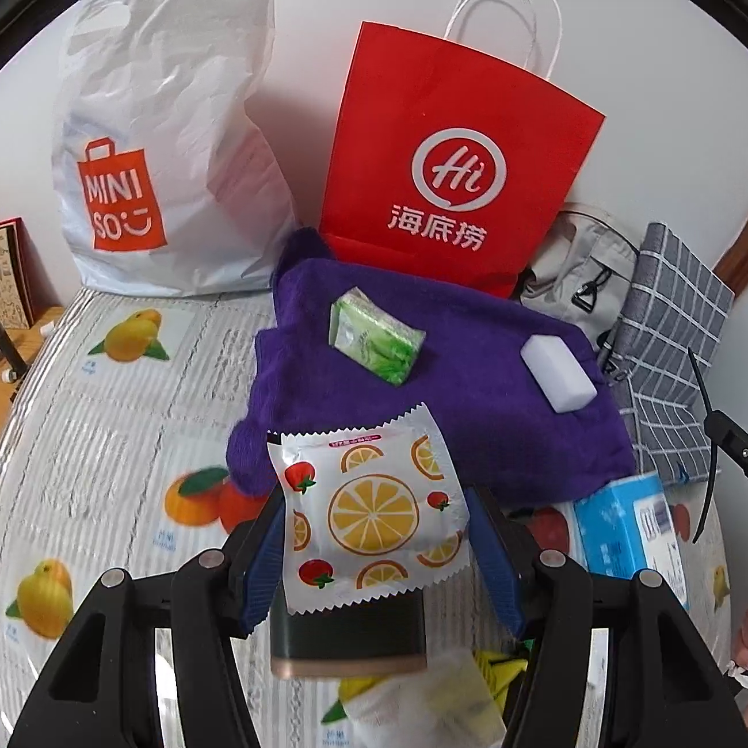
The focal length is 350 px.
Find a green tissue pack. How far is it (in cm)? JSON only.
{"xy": [365, 334], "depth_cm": 27.3}
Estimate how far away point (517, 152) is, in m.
0.239
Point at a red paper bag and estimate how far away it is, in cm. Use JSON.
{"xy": [458, 154], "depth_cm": 24.8}
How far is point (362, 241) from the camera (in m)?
0.334
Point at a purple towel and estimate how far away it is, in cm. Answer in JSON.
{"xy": [506, 440], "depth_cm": 30.3}
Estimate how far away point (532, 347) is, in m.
0.341
